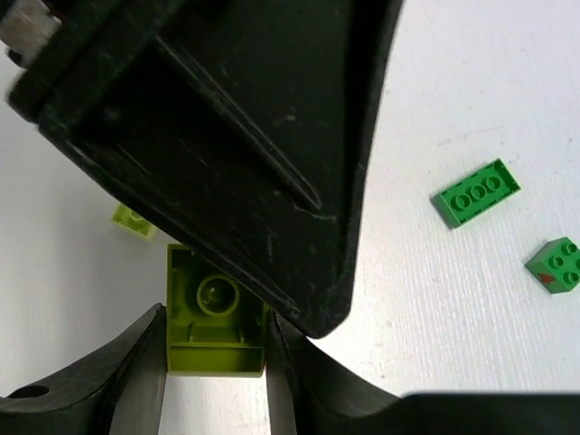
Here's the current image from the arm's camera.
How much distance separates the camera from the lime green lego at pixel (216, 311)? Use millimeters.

133 millimeters

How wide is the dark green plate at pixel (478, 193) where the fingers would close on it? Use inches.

1.2 inches

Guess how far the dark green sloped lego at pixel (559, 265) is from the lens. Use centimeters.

33.3 centimeters

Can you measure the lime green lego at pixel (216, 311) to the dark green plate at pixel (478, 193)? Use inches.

12.3 inches

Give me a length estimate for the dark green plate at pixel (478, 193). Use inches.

2.7 inches

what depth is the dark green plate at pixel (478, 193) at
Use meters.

0.355 meters

